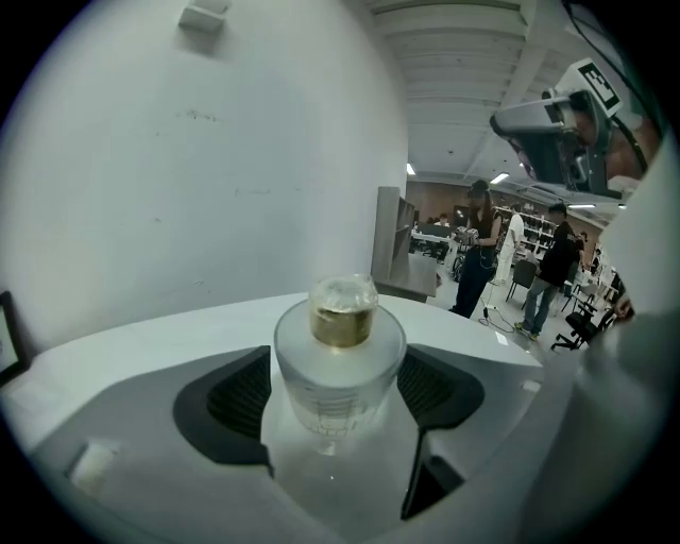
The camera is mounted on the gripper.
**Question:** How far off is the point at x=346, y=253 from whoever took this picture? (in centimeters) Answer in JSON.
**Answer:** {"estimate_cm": 76.6}

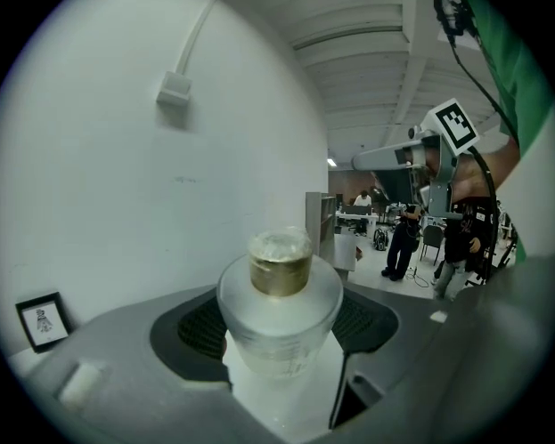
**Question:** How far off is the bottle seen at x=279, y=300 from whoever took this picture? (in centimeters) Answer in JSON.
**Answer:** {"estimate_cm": 7.6}

